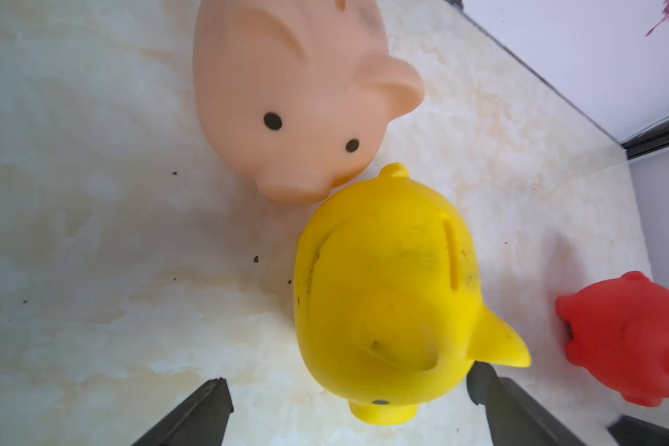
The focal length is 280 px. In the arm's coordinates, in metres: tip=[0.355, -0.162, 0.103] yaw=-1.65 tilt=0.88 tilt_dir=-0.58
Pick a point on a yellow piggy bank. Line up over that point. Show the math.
Yellow piggy bank: at (396, 323)
Where the gripper would land: (324, 383)
Offset right in the picture: about 0.015 m
Offset up in the picture: about 0.022 m
Picture right, in the arm's axes = (cos(yaw), sin(yaw)) = (cos(-1.65), sin(-1.65)) = (-0.079, -0.997)
Picture up, in the arm's axes = (-sin(yaw), cos(yaw)) = (0.997, -0.079)
Move = offset right * picture right + offset up * picture up = 0.015 * (-0.079, -0.997) + 0.022 * (0.997, -0.079) = (0.021, -0.017) m
Target = tip + move = (0.355, -0.162) + (0.021, -0.017) = (0.376, -0.179) m
Distance to move = sqrt(0.021^2 + (-0.017)^2) = 0.027 m
Lined up before moving (within 0.02 m)? 0.027 >= 0.02, so no
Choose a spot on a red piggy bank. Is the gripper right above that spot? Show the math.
Red piggy bank: at (636, 342)
Where the gripper would land: (324, 383)
Offset right in the picture: about 0.324 m
Offset up in the picture: about 0.003 m
Picture right, in the arm's axes = (cos(yaw), sin(yaw)) = (cos(-1.65), sin(-1.65)) = (-0.079, -0.997)
Picture up, in the arm's axes = (-sin(yaw), cos(yaw)) = (0.997, -0.079)
Move = offset right * picture right + offset up * picture up = 0.324 * (-0.079, -0.997) + 0.003 * (0.997, -0.079) = (-0.023, -0.323) m
Target = tip + move = (0.355, -0.162) + (-0.023, -0.323) = (0.332, -0.485) m
Distance to move = sqrt((-0.023)^2 + (-0.323)^2) = 0.324 m
Lined up (within 0.02 m)? 0.324 >= 0.02, so no
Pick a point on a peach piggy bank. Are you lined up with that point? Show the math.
Peach piggy bank: at (303, 88)
Where the gripper would land: (324, 383)
Offset right in the picture: about -0.023 m
Offset up in the picture: about 0.106 m
Picture right, in the arm's axes = (cos(yaw), sin(yaw)) = (cos(-1.65), sin(-1.65)) = (-0.079, -0.997)
Picture up, in the arm's axes = (-sin(yaw), cos(yaw)) = (0.997, -0.079)
Move = offset right * picture right + offset up * picture up = -0.023 * (-0.079, -0.997) + 0.106 * (0.997, -0.079) = (0.107, 0.015) m
Target = tip + move = (0.355, -0.162) + (0.107, 0.015) = (0.462, -0.147) m
Distance to move = sqrt(0.107^2 + 0.015^2) = 0.108 m
Lined up (within 0.02 m)? 0.108 >= 0.02, so no
